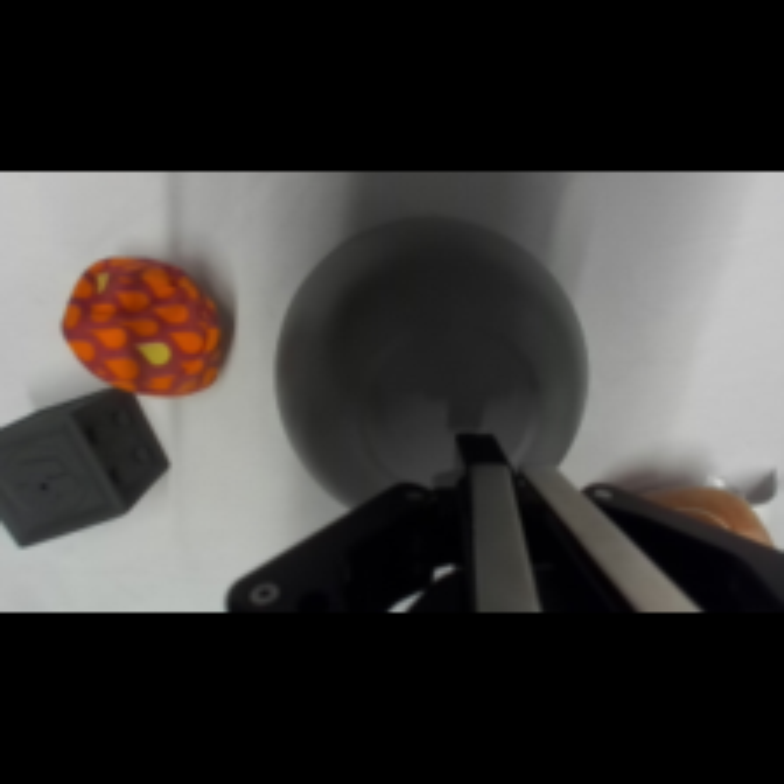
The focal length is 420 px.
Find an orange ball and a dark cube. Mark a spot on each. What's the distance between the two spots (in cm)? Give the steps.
Orange ball: pixel (145, 327), depth: about 18.6 cm
Dark cube: pixel (75, 463), depth: about 19.8 cm
Offset in the image plane: about 7.3 cm
Depth offset = 19.8 - 18.6 = 1.2 cm
Straight-line distance = sqrt(offset in the image plane^2 + depth offset^2) = sqrt(7.3^2 + 1.2^2) = 7.4 cm
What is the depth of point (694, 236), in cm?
23.8
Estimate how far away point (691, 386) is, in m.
0.26
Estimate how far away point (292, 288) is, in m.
0.23
